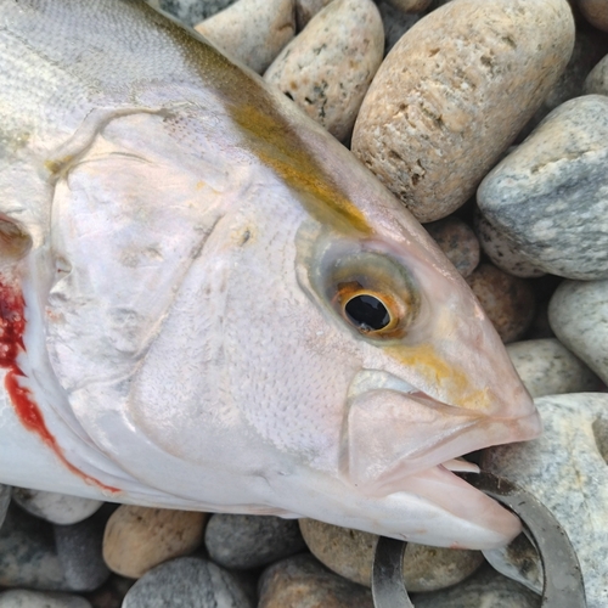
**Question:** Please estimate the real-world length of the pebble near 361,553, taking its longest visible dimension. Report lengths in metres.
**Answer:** 0.061 m

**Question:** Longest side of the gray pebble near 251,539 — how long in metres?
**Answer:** 0.038 m

